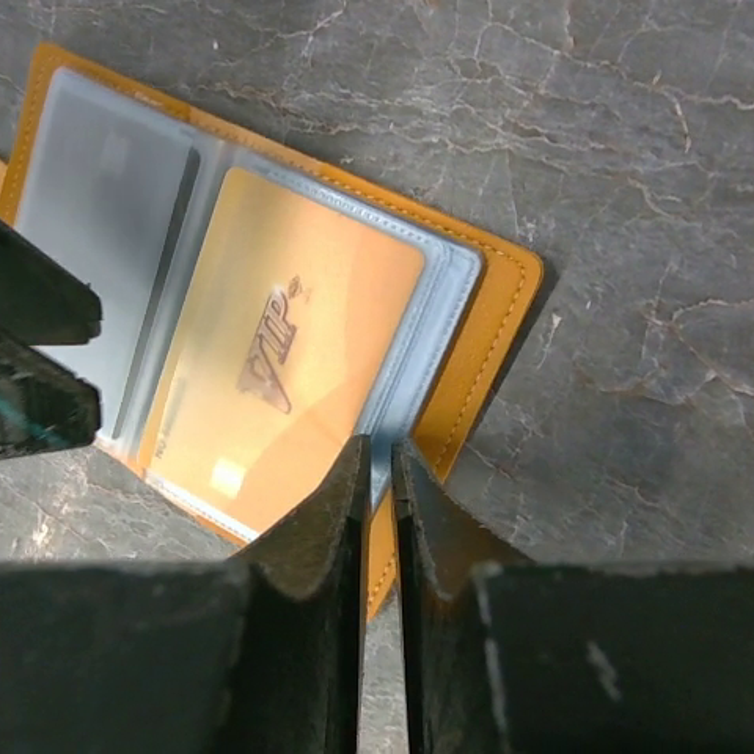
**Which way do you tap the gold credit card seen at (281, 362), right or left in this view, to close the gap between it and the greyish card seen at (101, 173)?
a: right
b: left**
b: left

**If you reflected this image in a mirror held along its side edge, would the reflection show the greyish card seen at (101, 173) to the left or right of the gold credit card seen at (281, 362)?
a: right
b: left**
a: right

